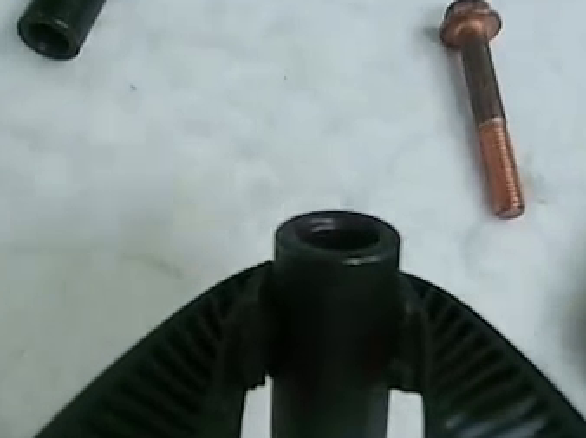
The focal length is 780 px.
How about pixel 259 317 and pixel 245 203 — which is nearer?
pixel 259 317

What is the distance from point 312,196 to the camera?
0.217m

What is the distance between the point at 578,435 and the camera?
0.289 feet

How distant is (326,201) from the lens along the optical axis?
0.713ft

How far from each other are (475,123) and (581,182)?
0.038 m

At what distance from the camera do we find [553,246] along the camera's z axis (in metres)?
0.223

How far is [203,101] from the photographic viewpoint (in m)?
0.226

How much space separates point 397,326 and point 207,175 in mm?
106

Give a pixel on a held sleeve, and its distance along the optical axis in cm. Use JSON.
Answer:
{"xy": [335, 369], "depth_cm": 12.0}

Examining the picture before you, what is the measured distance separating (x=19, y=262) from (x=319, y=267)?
109 millimetres

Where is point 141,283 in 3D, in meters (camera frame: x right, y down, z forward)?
(-0.037, 0.016, 0.198)

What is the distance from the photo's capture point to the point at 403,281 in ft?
0.401

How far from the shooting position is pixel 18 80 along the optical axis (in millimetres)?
219

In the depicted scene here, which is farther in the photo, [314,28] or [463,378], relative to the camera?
[314,28]

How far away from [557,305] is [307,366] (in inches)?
4.66

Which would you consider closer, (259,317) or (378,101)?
(259,317)

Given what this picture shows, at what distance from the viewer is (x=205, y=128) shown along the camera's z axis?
0.729ft

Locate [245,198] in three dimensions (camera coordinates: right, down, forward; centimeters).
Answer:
(-1.3, -0.6, 21.4)
